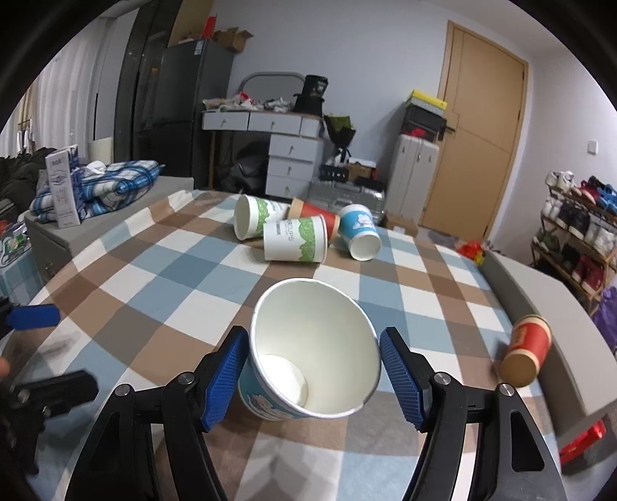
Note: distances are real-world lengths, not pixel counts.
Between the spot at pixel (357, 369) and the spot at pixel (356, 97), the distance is two hundred six centimetres.
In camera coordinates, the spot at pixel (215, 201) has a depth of forty-eight centimetres.
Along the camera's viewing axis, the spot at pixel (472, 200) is one hundred seventy-seven centimetres out.
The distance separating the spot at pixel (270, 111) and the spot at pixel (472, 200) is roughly one hundred eighty-six centimetres.
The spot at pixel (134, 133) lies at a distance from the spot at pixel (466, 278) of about two hundred seventy-six centimetres.
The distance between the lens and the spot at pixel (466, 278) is forty centimetres.
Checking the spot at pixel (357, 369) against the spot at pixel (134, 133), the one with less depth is the spot at pixel (357, 369).
